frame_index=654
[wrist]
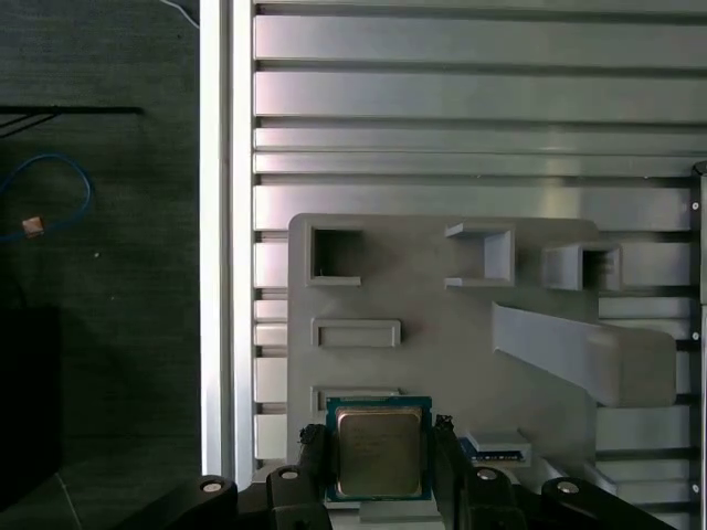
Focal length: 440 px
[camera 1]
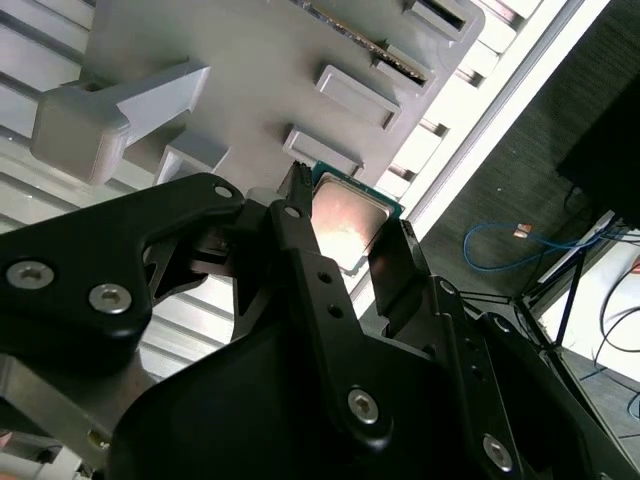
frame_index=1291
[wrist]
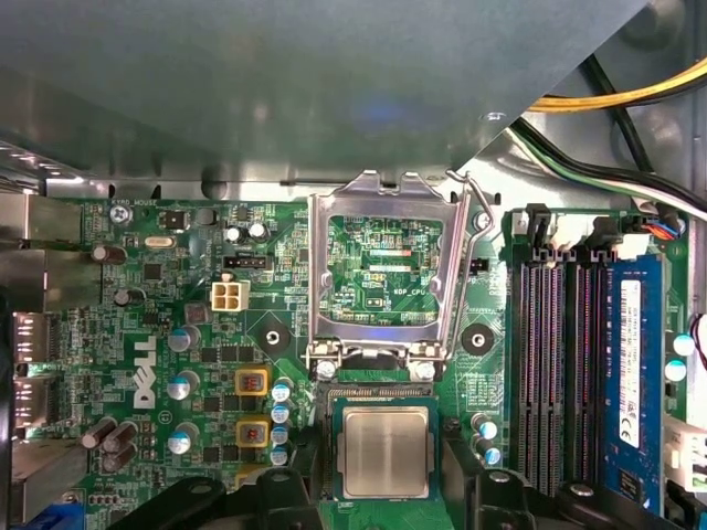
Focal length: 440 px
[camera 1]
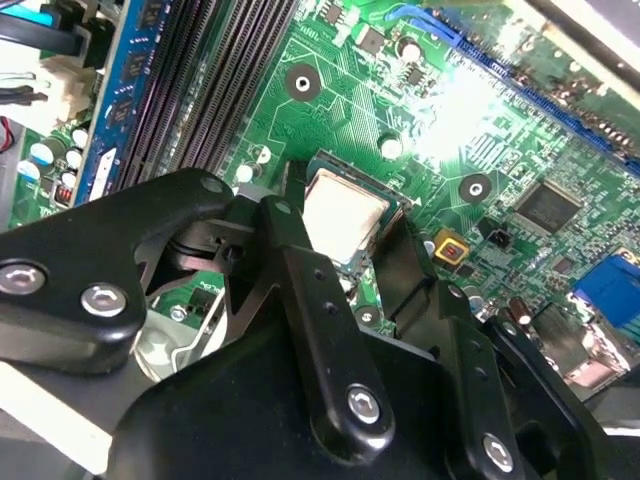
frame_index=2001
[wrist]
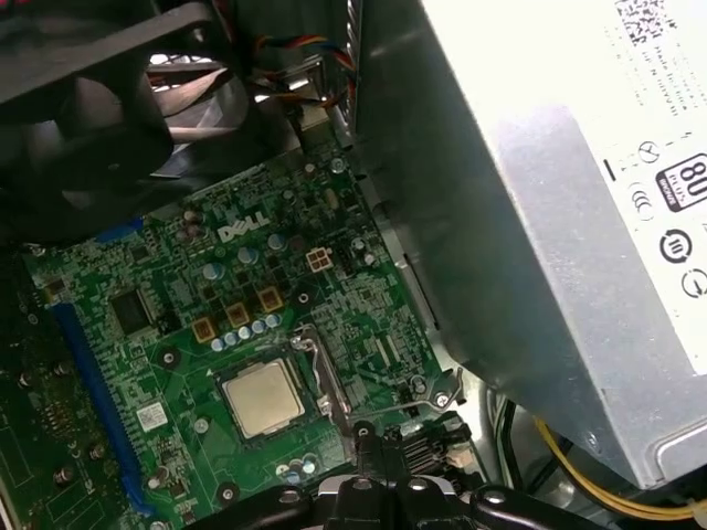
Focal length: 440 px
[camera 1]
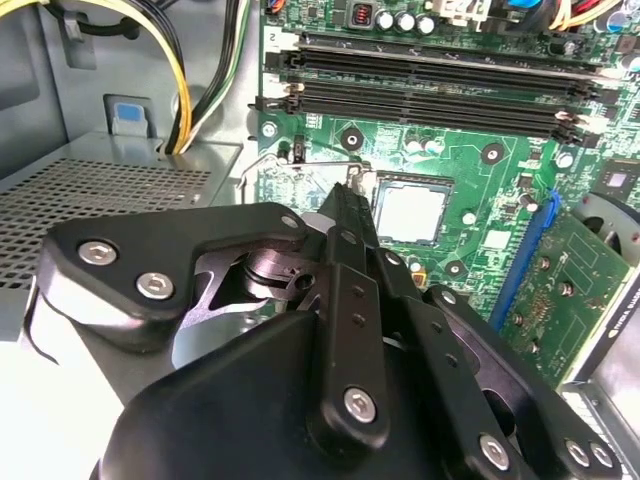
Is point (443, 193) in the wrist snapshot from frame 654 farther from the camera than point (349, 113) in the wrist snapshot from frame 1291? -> yes
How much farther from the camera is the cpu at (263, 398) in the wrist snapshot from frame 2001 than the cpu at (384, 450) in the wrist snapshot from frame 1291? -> 2.5 inches
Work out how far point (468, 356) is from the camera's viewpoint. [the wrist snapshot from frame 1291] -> 6.4 inches
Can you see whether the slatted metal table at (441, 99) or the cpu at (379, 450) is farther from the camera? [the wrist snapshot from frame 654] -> the slatted metal table
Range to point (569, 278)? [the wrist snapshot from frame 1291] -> 6.3 inches
